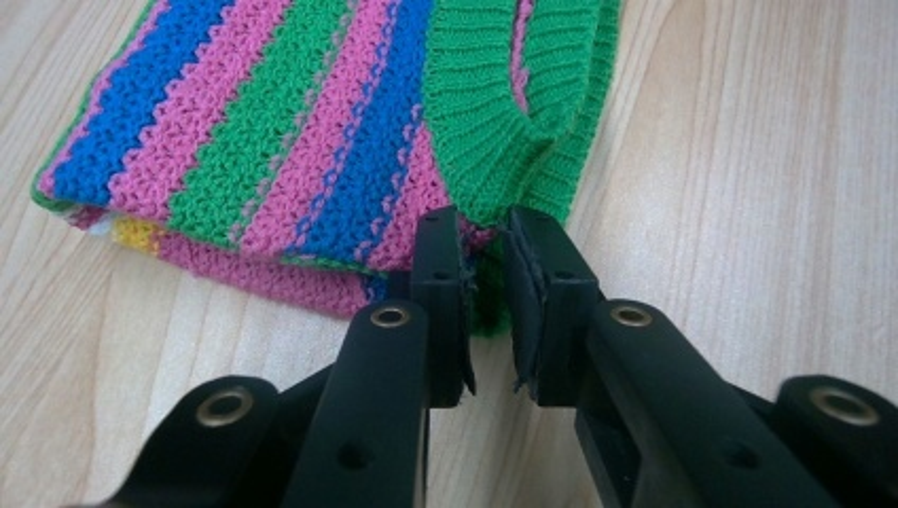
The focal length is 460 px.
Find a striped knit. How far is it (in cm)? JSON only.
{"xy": [289, 121], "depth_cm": 12.3}
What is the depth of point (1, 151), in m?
0.152
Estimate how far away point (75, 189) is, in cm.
11.2
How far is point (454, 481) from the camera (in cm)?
10.0
